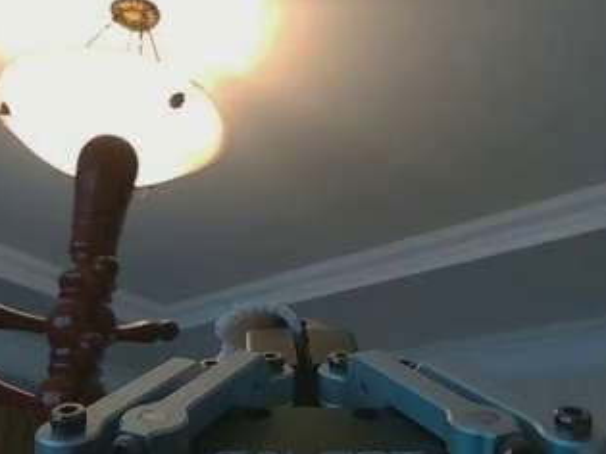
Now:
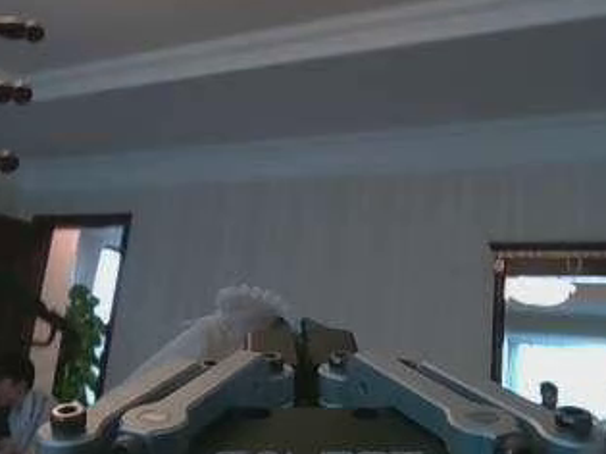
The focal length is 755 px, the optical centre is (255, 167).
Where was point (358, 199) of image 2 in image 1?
[535, 405]
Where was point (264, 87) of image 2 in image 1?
[413, 295]
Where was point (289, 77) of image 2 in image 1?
[438, 283]
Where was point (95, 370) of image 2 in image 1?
out of view
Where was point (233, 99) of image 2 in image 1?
[382, 309]
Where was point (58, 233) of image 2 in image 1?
out of view
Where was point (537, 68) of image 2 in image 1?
out of view
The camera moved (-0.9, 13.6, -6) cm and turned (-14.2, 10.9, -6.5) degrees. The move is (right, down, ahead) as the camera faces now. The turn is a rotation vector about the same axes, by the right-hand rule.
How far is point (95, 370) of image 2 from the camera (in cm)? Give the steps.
In image 1: out of view, so can't triangulate
Estimated depth ~ 467.8 cm
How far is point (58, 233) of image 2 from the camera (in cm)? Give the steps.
In image 1: out of view, so can't triangulate
Estimated depth ~ 523.3 cm
